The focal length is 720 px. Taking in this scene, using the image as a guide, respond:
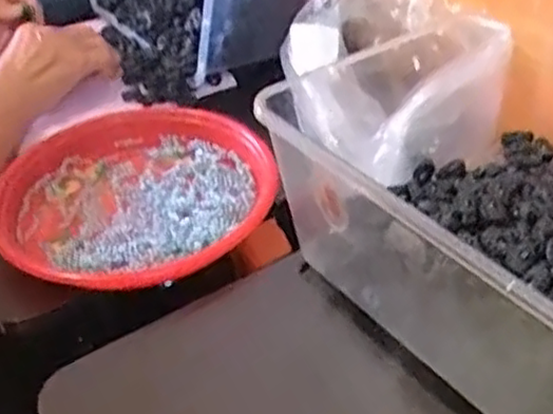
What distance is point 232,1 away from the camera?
782mm

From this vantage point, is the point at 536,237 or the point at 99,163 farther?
the point at 99,163

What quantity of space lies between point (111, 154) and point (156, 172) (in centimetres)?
7.6

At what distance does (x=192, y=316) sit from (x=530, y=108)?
371 millimetres

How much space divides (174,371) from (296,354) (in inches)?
3.58

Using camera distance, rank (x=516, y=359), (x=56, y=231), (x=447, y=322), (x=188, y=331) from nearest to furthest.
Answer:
(x=516, y=359), (x=447, y=322), (x=188, y=331), (x=56, y=231)

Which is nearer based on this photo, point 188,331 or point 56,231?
point 188,331

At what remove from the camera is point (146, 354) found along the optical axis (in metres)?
0.507

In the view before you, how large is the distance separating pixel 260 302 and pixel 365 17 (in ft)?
1.150

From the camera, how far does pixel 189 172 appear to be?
0.666 metres

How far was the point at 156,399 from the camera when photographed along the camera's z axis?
49.9cm

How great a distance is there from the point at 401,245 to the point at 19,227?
36.2 centimetres

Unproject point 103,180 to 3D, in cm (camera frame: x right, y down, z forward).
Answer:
(-16.1, -2.5, 67.7)

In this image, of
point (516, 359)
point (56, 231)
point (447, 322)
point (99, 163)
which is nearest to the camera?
point (516, 359)

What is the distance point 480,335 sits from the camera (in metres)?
0.414

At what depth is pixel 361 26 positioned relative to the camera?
2.445 ft

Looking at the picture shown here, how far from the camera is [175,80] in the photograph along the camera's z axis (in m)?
0.793

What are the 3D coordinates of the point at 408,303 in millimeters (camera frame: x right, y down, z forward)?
(88, 64, 475)

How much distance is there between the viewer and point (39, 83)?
2.614 feet

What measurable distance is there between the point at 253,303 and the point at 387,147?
17.3 cm

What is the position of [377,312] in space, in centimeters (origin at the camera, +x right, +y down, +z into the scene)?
(7.0, 7.3, 49.7)

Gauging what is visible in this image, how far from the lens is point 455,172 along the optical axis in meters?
0.633
